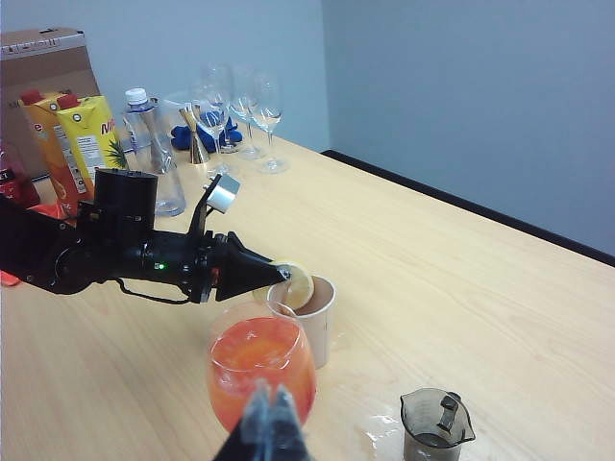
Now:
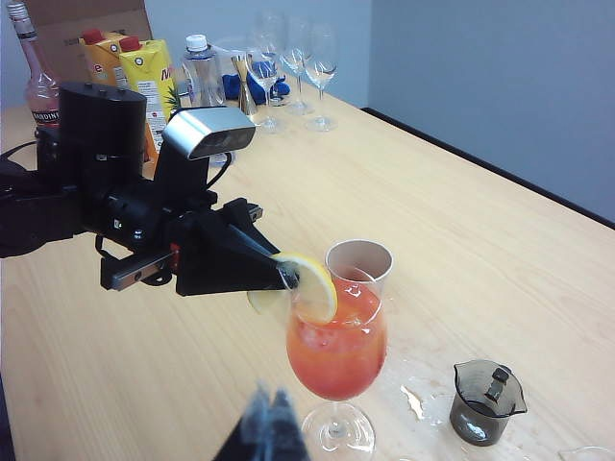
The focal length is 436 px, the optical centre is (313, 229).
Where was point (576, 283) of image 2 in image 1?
[524, 301]
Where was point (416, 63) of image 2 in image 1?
[371, 105]
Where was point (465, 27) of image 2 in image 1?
[412, 68]
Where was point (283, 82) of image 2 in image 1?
[236, 129]
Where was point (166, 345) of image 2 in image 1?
[106, 406]
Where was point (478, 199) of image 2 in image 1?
[426, 227]
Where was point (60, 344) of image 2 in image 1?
out of view
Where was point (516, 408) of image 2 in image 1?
[465, 436]
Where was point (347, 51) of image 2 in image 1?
[304, 98]
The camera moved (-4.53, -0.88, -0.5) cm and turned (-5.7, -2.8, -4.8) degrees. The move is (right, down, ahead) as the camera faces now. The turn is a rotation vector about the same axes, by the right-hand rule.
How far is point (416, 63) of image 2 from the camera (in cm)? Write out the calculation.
Match in image 1: (371, 105)
Lens distortion: small
Without the rotation = (371, 105) rotated by (5.7, 2.8, 4.8) degrees = (408, 62)
Disparity in x = 408 - 416 = -8 px, too small to triangulate
Depth ≈ 237.3 cm
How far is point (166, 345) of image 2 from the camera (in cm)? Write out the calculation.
Match in image 1: (106, 406)
Lens distortion: small
Without the rotation = (106, 406) rotated by (5.7, 2.8, 4.8) degrees = (126, 338)
Disparity in x = 126 - 166 = -40 px
Pixels from centre = 126 - 313 = -187 px
Depth = (focal length * move right - pixels from centre * move ahead) / disparity = (436 * (-4.53) - (-187) * (-0.5)) / (-40) = (-1975.08 - 93.5) / (-40) = -2068.58 / (-40) = 51.7 cm
